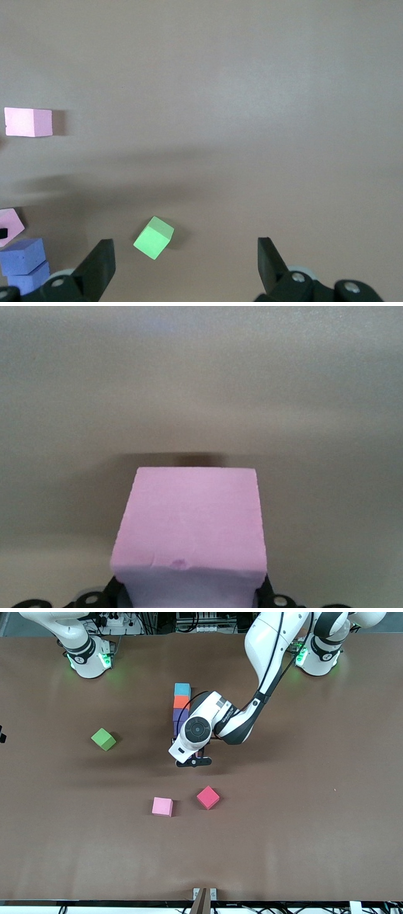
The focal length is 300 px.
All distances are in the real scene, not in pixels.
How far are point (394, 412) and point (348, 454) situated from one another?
3.7 centimetres

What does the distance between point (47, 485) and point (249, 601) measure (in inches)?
5.51

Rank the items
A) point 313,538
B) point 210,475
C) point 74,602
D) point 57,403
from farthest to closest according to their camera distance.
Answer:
point 313,538 → point 57,403 → point 210,475 → point 74,602

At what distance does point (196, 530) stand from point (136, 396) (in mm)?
87

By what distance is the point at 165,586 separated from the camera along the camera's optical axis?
0.407 ft

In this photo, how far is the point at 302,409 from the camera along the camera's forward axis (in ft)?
0.595

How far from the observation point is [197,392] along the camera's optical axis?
0.173 metres

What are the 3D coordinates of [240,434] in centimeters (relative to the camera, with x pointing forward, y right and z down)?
(18.5, 2.4, -1.4)

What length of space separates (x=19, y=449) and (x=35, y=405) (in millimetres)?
30

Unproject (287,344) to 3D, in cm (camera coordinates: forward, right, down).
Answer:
(16.6, 4.8, -6.2)

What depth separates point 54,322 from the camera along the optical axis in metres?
0.155

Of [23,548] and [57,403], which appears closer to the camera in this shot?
[57,403]

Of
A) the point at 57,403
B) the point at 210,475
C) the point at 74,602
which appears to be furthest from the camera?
the point at 57,403

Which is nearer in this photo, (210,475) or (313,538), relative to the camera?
(210,475)

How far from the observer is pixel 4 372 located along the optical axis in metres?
0.163

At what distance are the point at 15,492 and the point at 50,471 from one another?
2.8 centimetres

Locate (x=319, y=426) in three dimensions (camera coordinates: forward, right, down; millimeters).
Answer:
(186, 74, -19)

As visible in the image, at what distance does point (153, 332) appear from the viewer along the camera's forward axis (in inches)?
6.27

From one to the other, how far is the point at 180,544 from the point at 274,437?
9.7 centimetres

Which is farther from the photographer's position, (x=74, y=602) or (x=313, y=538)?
(x=313, y=538)

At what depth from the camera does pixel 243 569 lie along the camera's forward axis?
116 millimetres

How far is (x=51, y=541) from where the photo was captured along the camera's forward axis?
8.18 inches

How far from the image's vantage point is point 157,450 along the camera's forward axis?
0.186 m
